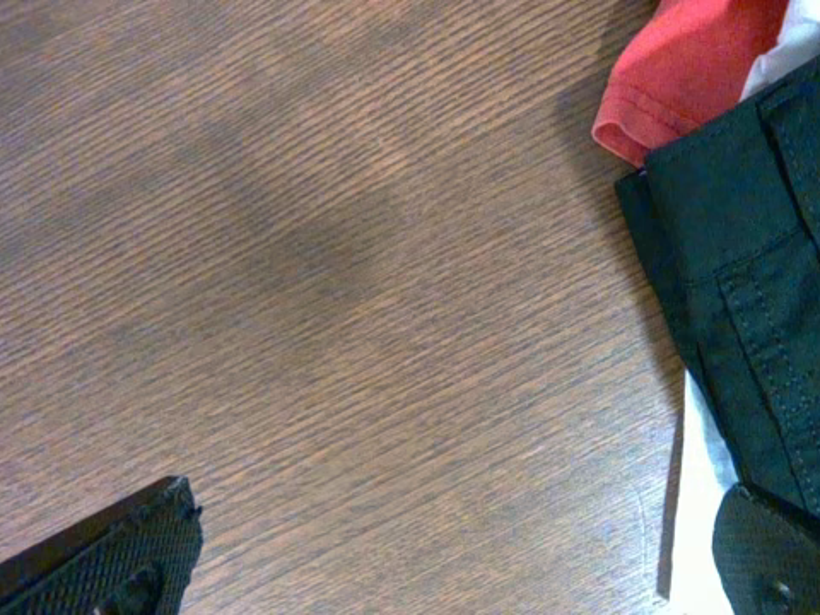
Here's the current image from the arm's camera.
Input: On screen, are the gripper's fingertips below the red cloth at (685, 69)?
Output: yes
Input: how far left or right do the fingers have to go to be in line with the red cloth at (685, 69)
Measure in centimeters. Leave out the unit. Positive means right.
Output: 7.4
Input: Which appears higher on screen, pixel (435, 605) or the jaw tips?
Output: the jaw tips
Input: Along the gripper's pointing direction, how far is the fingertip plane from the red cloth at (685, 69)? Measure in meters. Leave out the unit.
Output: 0.124
